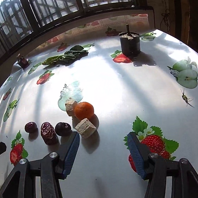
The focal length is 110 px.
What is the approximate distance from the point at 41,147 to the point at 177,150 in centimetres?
22.4

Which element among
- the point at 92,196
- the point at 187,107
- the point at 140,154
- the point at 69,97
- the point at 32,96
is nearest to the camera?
the point at 140,154

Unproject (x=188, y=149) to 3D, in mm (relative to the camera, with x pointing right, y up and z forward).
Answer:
(126, -69, 100)

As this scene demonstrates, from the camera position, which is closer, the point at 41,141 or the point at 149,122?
the point at 149,122

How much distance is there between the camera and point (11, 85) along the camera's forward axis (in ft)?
1.425

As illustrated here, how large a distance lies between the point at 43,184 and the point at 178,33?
55.64 inches

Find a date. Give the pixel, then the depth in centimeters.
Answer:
(49,133), 15.7 centimeters

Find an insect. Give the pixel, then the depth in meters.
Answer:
[184, 97], 0.152 meters

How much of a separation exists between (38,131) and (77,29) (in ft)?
1.688

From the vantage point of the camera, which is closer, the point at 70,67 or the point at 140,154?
the point at 140,154

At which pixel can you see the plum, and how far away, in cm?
[62, 128], 16.1 cm

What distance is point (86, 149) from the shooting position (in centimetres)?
14.8

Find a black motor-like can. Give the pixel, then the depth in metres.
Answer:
(129,43), 0.256 metres

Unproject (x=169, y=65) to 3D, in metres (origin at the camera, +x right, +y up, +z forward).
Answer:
(0.172, 0.086, 0.219)

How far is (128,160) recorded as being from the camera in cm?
12.1

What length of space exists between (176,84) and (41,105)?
308mm

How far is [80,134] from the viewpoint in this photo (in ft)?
0.472

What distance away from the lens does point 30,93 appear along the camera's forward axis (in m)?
0.299

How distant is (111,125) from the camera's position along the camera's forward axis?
0.532 ft

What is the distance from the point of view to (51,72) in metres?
0.345

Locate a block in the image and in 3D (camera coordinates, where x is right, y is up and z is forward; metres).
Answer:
(85,128), at (-0.019, -0.041, 0.147)

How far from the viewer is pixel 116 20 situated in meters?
0.424
